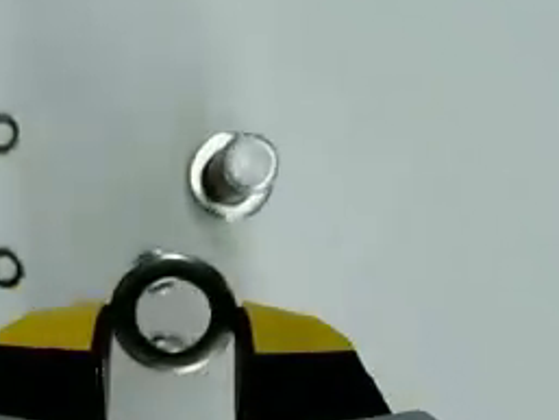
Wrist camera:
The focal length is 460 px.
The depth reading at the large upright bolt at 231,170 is 13.7cm.
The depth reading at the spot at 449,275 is 22.8cm.
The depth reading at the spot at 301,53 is 21.0cm.
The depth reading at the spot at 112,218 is 19.3cm.
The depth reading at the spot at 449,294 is 22.8cm.
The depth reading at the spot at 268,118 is 20.7cm.
